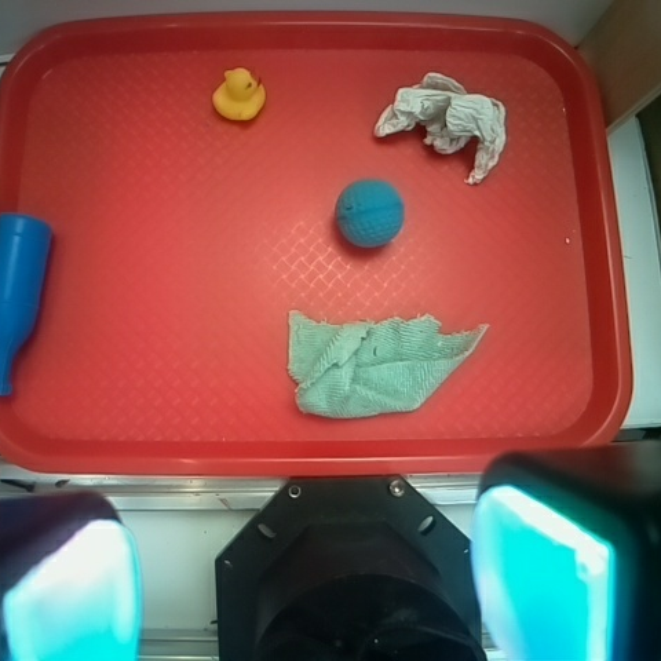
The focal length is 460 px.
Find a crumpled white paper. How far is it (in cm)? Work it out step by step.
Location: (445, 119)
Opposite edges: (395, 96), (501, 151)
Size in the image = sqrt((501 - 395)^2 + (151 - 96)^2) = 119 px
Real size: about 7.8 cm
Depth = focal length * real size / size in the image = 460 * 7.8 / 119 = 30.2 cm
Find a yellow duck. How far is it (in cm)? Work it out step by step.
Location: (238, 95)
Opposite edges: (227, 119), (252, 74)
Size in the image = sqrt((252 - 227)^2 + (119 - 74)^2) = 51 px
Real size: about 3.2 cm
Depth = focal length * real size / size in the image = 460 * 3.2 / 51 = 28.9 cm
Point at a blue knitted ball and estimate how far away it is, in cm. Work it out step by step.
Location: (369, 214)
Opposite edges: (336, 213), (404, 213)
Size in the image = 404 - 336 = 68 px
Real size: about 4.1 cm
Depth = focal length * real size / size in the image = 460 * 4.1 / 68 = 27.7 cm
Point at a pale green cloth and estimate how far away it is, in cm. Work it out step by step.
Location: (373, 365)
Opposite edges: (288, 363), (454, 370)
Size in the image = sqrt((454 - 288)^2 + (370 - 363)^2) = 166 px
Real size: about 10.5 cm
Depth = focal length * real size / size in the image = 460 * 10.5 / 166 = 29.1 cm
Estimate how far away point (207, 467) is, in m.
0.275
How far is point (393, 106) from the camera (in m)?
0.293
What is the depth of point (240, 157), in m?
0.302
